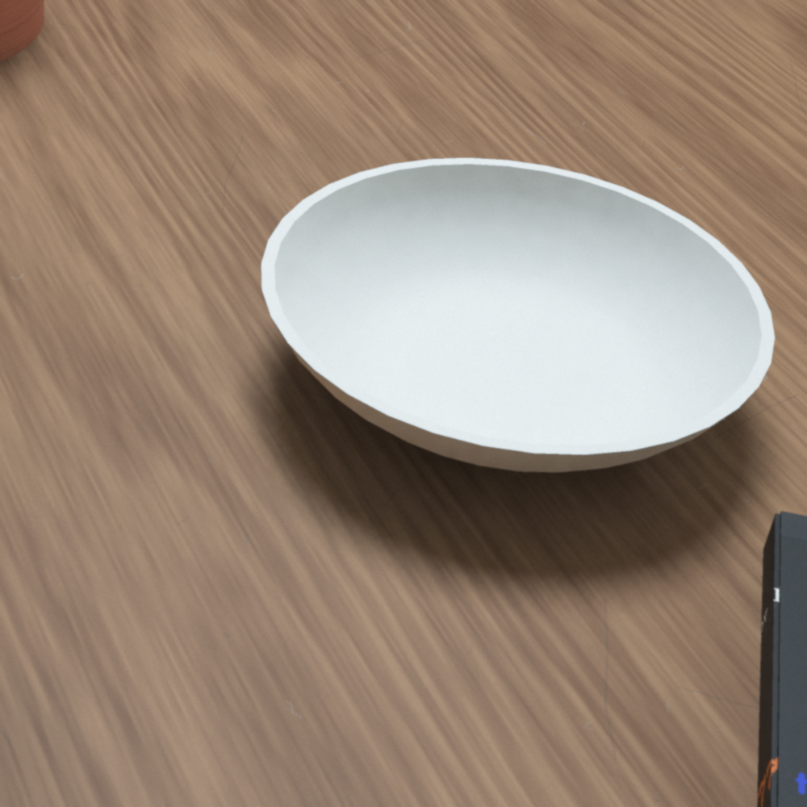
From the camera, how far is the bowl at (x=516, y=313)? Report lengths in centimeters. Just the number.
40.8
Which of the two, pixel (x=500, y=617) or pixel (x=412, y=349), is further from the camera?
pixel (x=412, y=349)
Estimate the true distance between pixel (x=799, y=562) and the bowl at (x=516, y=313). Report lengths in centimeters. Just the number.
10.7
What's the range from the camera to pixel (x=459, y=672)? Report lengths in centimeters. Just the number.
31.5
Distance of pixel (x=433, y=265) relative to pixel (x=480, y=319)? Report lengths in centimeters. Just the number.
2.2
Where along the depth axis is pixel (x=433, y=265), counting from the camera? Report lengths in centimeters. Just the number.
41.5
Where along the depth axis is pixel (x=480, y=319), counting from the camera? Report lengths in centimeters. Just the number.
40.4
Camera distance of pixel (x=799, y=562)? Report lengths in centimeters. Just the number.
33.4
